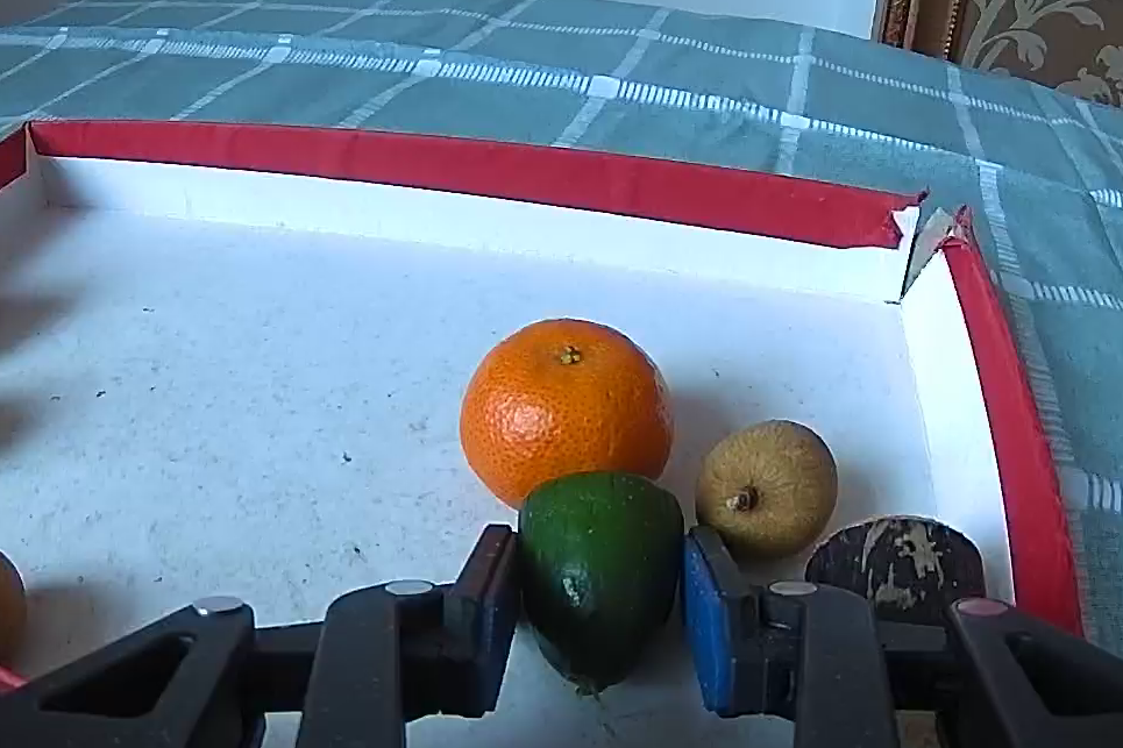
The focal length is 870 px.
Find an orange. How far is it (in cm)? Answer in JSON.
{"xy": [564, 397], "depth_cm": 16.9}
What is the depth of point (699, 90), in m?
0.414
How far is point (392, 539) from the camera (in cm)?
17.8
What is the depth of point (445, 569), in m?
0.173
